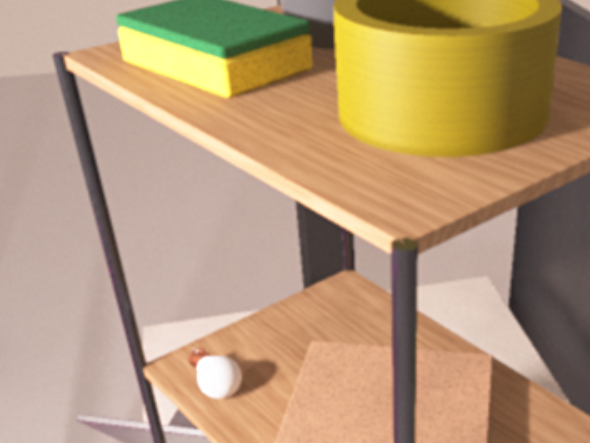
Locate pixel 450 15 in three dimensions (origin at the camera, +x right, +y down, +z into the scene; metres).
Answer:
(0.074, -0.095, 0.380)

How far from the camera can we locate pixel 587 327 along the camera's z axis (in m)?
1.16

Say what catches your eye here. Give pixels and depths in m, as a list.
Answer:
- box (359, 415): 0.476 m

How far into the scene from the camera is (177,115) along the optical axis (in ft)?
1.24

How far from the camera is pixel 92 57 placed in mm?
462

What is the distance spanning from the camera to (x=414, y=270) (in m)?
0.27

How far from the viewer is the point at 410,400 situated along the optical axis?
29.3 centimetres

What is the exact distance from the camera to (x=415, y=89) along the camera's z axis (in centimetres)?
31.3

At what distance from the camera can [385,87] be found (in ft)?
1.05

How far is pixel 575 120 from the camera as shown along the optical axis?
34.8cm
